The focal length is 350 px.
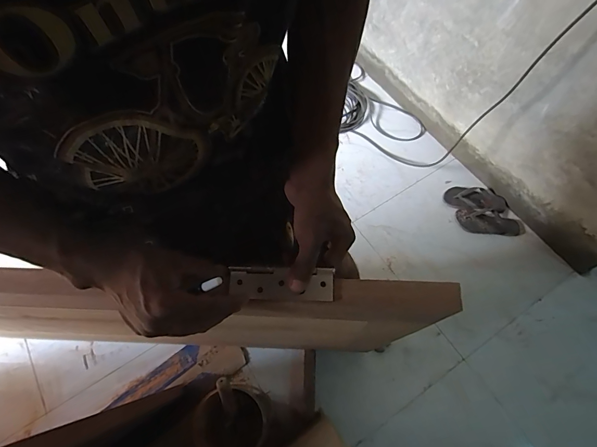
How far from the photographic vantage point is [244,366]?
1114mm

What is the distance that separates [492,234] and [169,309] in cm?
122.0

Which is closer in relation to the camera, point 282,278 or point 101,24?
point 101,24

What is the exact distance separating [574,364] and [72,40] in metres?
1.450

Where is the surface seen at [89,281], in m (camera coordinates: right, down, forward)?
(-0.216, 0.061, 0.361)

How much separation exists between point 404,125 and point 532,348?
3.160 feet

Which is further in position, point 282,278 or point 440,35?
point 440,35

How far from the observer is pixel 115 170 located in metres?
0.286

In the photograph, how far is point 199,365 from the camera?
112.2 centimetres

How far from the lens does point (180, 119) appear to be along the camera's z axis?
267 millimetres

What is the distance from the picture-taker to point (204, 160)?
0.336 m

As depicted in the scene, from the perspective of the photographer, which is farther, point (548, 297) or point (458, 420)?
point (548, 297)

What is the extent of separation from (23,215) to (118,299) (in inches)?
4.73

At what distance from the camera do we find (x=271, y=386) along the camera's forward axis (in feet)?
3.539

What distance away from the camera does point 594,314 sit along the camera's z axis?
1154mm

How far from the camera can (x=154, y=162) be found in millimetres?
291

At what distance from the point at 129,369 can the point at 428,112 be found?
1458mm

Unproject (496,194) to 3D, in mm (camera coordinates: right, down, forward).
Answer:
(760, -111, 1338)

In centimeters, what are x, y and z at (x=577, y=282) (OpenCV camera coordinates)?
(95.6, 20.2, 119.7)

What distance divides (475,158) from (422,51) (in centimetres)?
45.2

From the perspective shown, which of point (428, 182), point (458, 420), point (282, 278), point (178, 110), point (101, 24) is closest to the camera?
point (101, 24)

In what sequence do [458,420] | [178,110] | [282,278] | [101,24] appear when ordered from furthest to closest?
[458,420] > [282,278] > [178,110] > [101,24]

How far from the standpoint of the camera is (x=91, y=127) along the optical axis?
10.47 inches
